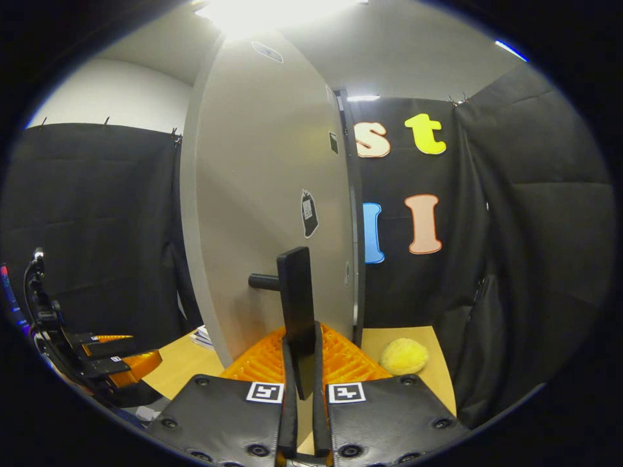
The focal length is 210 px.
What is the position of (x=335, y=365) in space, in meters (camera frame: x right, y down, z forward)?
(0.012, 0.072, 0.080)

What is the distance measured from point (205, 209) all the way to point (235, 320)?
0.071 meters

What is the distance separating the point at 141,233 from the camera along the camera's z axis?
96.7cm

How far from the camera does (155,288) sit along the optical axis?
0.972 metres

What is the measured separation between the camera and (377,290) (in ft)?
3.016

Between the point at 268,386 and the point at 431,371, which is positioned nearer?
the point at 268,386

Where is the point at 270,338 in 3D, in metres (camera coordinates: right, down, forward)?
(-0.024, 0.073, 0.109)

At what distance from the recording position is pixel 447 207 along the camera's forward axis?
2.713 ft

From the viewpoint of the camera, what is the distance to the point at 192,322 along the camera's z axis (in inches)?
40.40

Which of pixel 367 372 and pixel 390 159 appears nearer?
pixel 367 372

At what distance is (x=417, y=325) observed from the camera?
35.25 inches

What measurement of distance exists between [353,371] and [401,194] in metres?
0.940

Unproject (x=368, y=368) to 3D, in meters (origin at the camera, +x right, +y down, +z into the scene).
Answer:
(0.028, 0.072, 0.075)

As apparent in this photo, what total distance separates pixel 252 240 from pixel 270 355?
0.077 metres

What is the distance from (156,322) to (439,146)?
2026mm

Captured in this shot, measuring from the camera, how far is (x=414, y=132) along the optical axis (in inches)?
32.92

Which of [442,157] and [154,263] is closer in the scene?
[442,157]

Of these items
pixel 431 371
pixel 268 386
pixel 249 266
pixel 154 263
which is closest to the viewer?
pixel 268 386

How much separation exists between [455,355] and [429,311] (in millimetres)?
356

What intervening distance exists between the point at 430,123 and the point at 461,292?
0.990 meters

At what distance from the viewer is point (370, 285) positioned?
3.024 ft

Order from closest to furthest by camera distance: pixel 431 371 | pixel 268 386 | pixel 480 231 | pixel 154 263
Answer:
pixel 268 386
pixel 431 371
pixel 480 231
pixel 154 263

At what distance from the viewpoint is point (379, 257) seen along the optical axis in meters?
0.886
